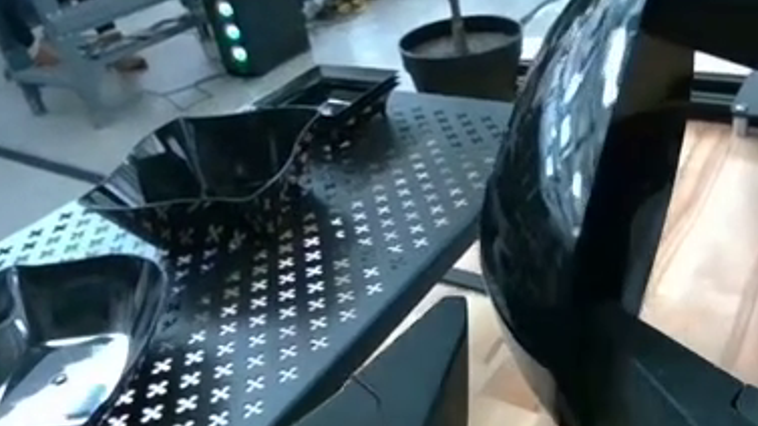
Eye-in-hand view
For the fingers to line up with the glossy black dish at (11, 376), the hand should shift 0.162 m to the left.
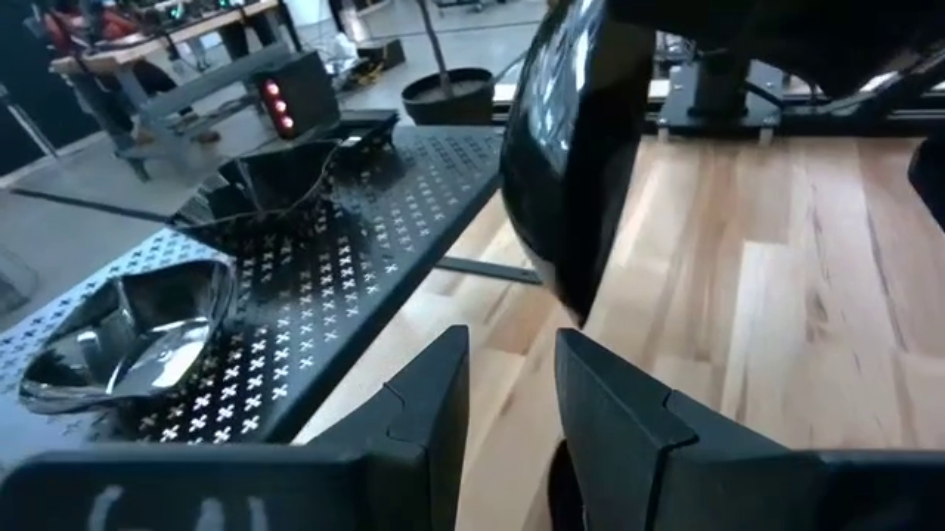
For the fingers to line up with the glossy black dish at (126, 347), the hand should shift 0.165 m to the left.
